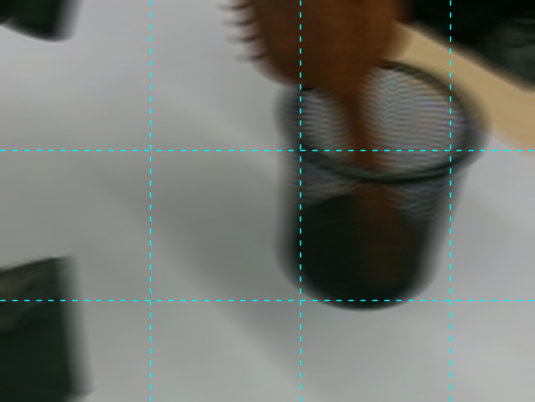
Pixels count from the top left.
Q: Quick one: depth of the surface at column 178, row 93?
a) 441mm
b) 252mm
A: a)
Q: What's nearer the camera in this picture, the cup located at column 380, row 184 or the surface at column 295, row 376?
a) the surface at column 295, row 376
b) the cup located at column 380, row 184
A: b)
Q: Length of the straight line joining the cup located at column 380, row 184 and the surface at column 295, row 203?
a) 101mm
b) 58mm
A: b)
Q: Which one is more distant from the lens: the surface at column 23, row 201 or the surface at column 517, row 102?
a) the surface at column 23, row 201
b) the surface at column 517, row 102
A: b)
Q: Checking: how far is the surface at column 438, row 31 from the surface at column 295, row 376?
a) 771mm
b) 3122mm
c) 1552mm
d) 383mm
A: c)
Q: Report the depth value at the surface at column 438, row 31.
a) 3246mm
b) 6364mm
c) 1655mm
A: c)
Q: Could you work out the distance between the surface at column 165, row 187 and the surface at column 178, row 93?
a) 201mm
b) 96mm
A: b)
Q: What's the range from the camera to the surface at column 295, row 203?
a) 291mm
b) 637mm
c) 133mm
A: a)
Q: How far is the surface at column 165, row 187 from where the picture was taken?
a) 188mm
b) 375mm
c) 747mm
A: b)
